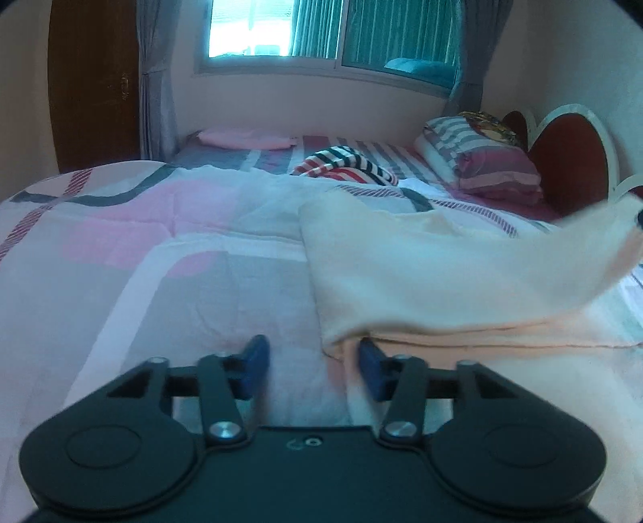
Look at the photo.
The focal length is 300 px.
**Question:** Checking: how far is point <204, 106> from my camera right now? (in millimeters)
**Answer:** 1499

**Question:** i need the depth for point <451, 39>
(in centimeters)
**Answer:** 138.9

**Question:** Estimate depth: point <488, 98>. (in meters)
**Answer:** 1.467

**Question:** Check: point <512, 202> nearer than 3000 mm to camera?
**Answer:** yes

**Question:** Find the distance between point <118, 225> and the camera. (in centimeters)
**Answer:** 22.8

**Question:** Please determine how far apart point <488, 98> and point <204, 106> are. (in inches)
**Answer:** 70.8

